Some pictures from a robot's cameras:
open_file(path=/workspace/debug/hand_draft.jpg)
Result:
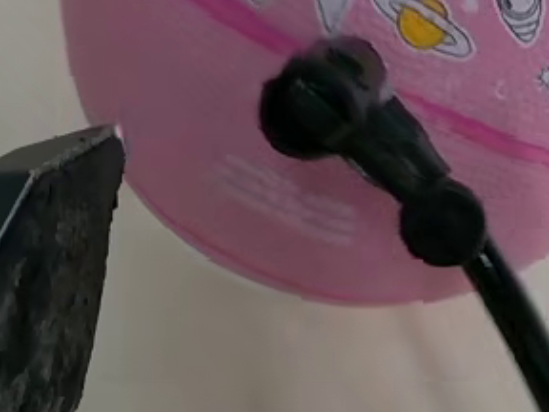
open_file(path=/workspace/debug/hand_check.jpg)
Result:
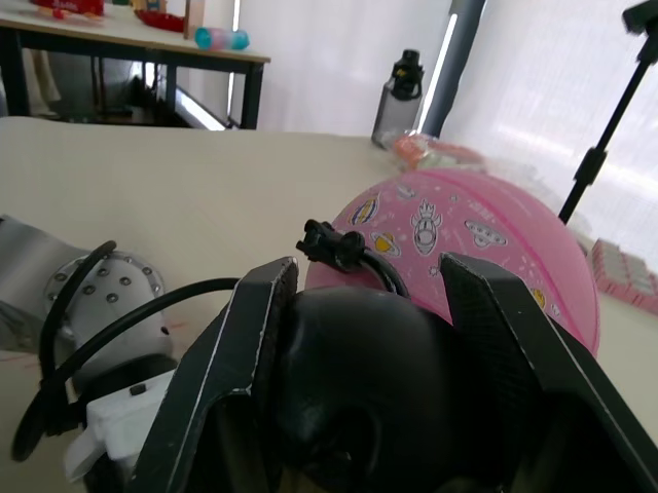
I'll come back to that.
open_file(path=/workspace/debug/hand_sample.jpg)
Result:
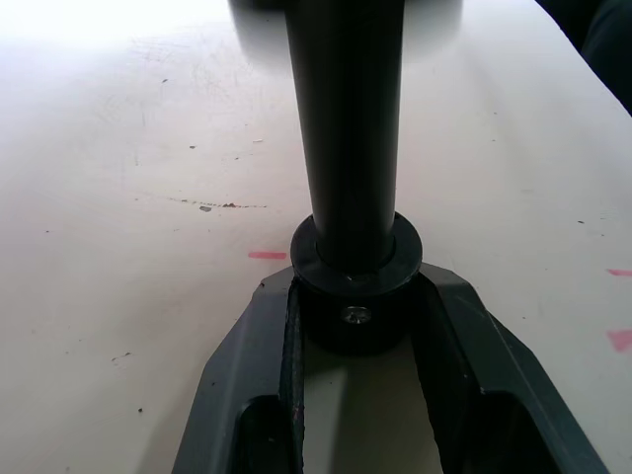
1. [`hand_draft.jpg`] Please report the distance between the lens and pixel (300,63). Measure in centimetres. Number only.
11.5
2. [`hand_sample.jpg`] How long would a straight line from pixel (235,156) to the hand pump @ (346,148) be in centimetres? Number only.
10.0
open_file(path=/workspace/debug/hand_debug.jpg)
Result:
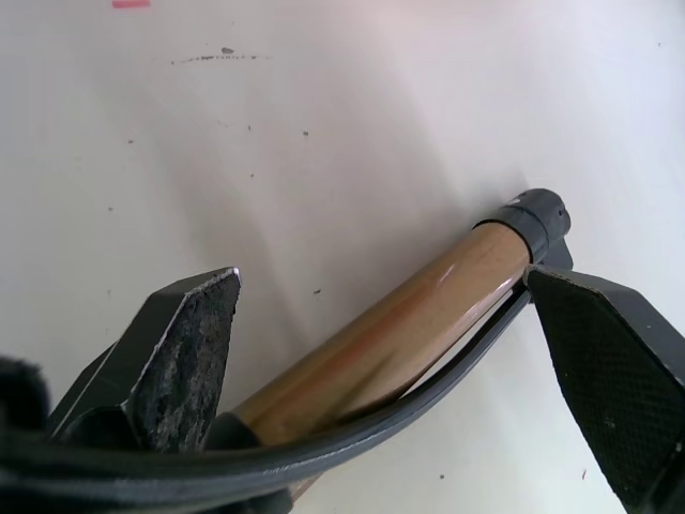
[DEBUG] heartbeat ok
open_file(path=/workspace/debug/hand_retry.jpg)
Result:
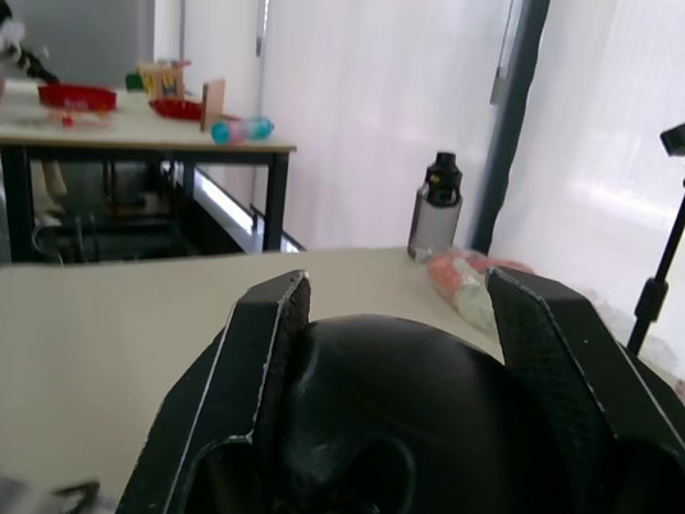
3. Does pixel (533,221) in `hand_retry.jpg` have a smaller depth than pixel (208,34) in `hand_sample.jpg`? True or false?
false
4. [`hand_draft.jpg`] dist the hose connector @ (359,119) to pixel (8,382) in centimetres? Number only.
6.5
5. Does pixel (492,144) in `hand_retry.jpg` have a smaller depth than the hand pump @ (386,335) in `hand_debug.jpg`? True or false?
false
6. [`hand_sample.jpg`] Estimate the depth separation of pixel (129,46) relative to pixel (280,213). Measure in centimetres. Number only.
9.6
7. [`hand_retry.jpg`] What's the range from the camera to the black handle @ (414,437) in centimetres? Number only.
6.2
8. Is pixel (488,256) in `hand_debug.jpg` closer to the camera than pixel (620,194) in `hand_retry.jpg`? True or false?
true
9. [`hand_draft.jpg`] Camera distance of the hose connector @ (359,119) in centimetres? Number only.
11.4
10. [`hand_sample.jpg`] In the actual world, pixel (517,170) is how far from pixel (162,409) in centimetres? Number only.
14.0
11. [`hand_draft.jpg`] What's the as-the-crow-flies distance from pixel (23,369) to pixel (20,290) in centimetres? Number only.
0.8
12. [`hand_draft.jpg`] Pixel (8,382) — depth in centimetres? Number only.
7.0
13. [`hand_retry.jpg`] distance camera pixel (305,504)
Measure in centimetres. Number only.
6.1
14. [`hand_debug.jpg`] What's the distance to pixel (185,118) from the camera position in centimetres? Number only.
14.3
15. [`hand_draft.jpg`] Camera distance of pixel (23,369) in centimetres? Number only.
7.2
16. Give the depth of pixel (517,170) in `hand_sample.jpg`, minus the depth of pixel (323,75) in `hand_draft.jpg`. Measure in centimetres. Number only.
3.1
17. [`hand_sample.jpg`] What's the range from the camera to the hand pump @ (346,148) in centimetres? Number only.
6.2
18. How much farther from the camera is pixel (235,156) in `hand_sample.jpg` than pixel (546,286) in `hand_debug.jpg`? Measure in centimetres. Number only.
6.1
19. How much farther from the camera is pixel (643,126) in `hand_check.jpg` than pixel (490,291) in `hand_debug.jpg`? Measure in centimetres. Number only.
55.7
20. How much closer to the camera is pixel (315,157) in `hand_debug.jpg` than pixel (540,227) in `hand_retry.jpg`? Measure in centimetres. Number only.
86.4
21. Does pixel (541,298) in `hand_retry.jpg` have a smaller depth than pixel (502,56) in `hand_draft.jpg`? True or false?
true
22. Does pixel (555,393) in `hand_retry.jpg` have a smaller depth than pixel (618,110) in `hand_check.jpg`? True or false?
true
